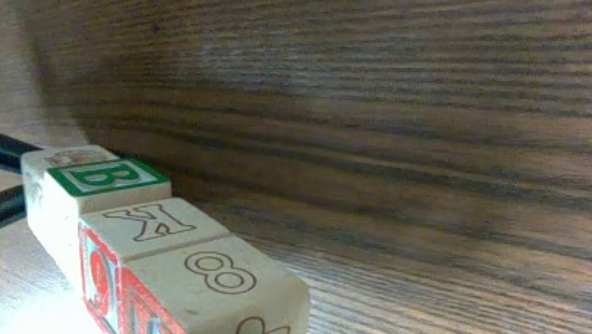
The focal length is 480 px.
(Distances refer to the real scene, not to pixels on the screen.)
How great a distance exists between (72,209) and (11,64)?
0.127 meters

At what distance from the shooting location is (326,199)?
0.129 m

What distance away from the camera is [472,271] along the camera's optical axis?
111 millimetres

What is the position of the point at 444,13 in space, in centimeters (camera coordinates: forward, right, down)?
(10.5, 3.1, -3.2)

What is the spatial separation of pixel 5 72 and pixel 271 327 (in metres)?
0.197

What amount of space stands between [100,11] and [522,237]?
152 mm

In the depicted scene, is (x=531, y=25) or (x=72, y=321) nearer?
(x=531, y=25)

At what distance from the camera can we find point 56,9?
0.604ft

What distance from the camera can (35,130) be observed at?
0.696 feet

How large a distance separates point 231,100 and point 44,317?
19.2 centimetres

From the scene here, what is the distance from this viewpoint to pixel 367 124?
119 mm

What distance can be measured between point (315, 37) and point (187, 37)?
4.6 centimetres

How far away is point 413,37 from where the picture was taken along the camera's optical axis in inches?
4.30

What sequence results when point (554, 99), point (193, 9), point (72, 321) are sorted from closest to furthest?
point (554, 99), point (193, 9), point (72, 321)

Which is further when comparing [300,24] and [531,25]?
[300,24]

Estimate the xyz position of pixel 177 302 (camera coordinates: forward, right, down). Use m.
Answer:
(0.089, -0.023, 0.026)

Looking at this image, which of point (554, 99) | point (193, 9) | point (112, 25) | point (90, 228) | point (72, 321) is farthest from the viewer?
point (72, 321)

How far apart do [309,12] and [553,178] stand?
0.220 feet

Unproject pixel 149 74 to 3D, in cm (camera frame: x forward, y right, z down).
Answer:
(16.0, -5.0, -3.1)

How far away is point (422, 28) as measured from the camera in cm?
10.8

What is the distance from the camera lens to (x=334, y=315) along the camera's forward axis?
13.5cm

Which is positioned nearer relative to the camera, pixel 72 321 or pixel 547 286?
pixel 547 286

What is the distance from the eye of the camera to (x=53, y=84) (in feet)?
0.641
